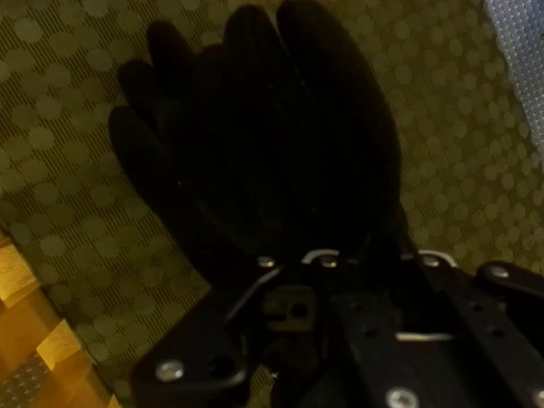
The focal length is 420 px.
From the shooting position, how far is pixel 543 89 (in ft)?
3.695

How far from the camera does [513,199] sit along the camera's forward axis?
34.4 cm

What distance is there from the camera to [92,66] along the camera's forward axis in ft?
0.868

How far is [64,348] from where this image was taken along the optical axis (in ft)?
0.931

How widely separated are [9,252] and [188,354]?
228 mm

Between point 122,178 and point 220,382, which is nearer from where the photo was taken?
point 220,382

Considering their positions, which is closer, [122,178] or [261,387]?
[261,387]

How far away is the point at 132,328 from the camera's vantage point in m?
0.281

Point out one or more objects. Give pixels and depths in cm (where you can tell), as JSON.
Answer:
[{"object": "dotted seat cushion", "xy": [458, 141], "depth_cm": 32.6}, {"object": "black glove", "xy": [265, 148]}]

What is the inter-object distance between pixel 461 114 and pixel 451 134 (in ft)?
0.059

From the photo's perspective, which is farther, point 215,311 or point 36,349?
point 36,349

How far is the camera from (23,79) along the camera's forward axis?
257 millimetres

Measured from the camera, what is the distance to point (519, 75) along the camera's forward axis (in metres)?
1.108

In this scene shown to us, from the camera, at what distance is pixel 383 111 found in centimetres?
15.1

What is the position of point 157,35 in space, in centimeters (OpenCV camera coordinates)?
(-7.0, -10.4, 26.3)

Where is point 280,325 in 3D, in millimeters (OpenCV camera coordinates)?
(3, 33, 112)

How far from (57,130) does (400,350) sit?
0.819 feet

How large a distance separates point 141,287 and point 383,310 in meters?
0.217
